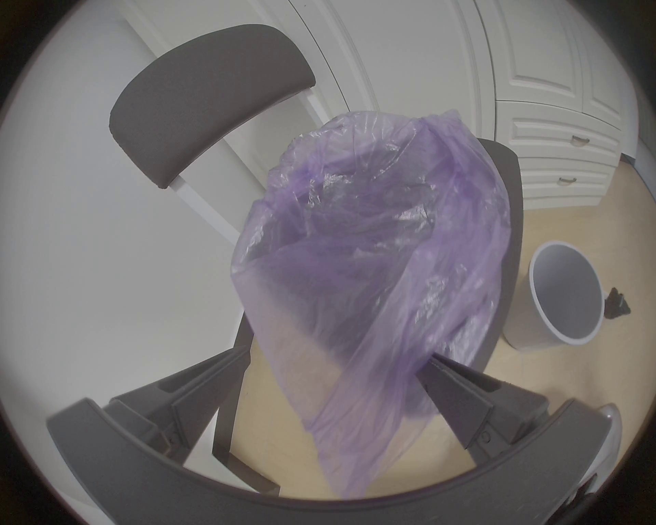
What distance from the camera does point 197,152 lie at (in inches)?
8.46

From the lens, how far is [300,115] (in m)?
0.386

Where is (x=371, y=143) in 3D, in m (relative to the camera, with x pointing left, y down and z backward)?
(-0.058, -0.161, -0.207)

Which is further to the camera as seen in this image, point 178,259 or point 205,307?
point 205,307

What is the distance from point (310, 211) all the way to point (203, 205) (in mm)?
204

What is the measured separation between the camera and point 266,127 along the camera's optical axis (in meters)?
0.429

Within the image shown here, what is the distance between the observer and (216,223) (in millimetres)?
289

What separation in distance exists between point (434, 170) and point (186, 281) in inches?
29.24

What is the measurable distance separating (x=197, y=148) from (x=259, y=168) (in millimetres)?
387

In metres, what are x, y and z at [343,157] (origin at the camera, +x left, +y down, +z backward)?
(-0.021, -0.145, -0.220)

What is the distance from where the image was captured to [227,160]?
520 millimetres

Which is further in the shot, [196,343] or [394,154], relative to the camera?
[196,343]

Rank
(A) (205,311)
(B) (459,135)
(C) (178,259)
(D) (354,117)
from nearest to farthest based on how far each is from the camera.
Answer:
1. (B) (459,135)
2. (D) (354,117)
3. (C) (178,259)
4. (A) (205,311)

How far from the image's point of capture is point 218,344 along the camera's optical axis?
1.982ft

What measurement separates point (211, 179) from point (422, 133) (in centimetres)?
63.2

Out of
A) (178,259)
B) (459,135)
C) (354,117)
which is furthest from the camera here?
(178,259)

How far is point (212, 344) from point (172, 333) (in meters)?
0.168

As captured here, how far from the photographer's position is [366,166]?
8.54 inches

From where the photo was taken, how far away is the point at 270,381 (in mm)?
596

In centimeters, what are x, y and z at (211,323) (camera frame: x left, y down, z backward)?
(45.8, 23.7, -59.6)

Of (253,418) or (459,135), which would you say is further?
(253,418)

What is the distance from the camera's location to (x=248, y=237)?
161 millimetres

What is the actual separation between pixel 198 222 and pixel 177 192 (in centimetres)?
44.2
